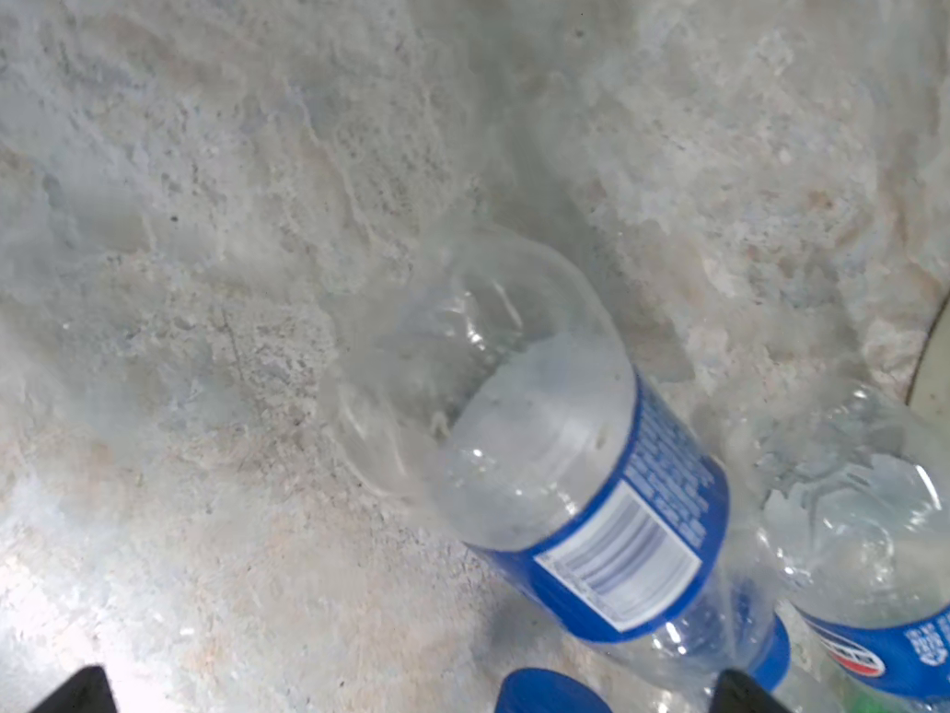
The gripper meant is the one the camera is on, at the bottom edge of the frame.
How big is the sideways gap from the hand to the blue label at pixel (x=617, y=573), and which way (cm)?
right 4.5
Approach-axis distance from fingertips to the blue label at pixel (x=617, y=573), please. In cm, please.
3.5
